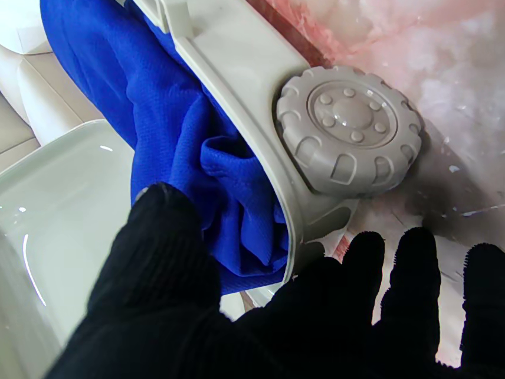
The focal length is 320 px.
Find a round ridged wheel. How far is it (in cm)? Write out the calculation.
Pixel: (350, 121)
Edge pixels: (314, 67), (388, 190)
Span in the image = √((388 - 314)² + (190 - 67)²) = 144 px
Actual span ≈ 5.3 cm
Distance = focal length × actual span / span in the image = 320 × 5.3 / 144 = 11.8 cm
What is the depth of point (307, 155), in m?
0.103
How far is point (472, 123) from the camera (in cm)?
11.9
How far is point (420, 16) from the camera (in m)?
0.115
